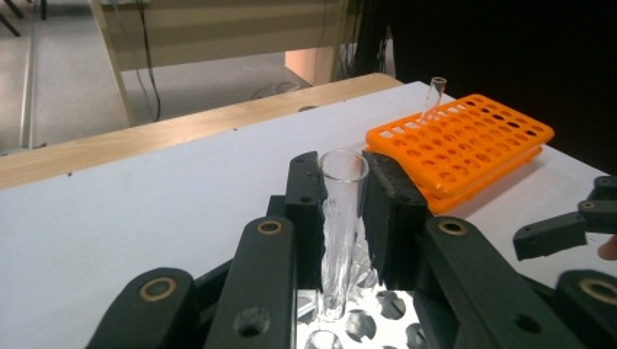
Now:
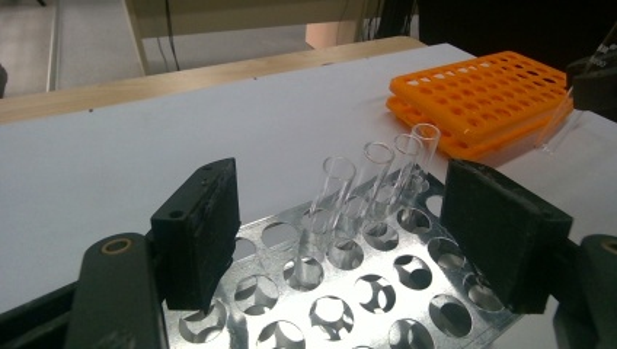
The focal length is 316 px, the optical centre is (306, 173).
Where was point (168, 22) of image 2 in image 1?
[147, 55]
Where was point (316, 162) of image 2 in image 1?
hidden
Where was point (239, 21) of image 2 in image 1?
[219, 51]
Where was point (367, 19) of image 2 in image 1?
[344, 44]
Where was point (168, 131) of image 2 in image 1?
[149, 194]
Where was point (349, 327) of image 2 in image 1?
out of view
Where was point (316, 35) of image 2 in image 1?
[295, 60]
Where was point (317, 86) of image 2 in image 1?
[297, 135]
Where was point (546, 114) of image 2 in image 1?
[512, 160]
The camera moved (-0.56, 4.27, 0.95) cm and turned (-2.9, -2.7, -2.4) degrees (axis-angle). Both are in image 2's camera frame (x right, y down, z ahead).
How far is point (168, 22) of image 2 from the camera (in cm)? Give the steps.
Same point in image 1: (147, 55)
Lens distortion: small
Without the rotation = (147, 55) rotated by (2.9, 2.7, 2.4) degrees = (168, 33)
Parallax in y = 33 - 22 = 11 px
Pixels from centre = 33 - 173 = -140 px
Depth = (focal length × move down - pixels from centre × move ahead) / parallax = (316 × 4.27 - (-140) × 0.95) / 11 = (1349.32 - (-133)) / 11 = 1482.32 / 11 = 134.8 cm
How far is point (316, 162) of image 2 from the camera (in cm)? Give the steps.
Same point in image 1: hidden, so can't triangulate
Estimated depth ≈ 31.5 cm
